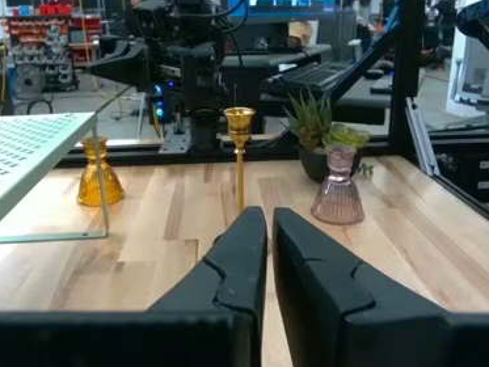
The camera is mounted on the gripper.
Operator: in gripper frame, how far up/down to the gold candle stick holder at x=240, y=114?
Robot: The gripper should go 5.1 cm down.
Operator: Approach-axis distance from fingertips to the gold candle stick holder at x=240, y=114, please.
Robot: Roughly 29.6 cm ahead of the tips.
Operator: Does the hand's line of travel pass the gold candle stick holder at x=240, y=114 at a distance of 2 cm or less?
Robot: No.
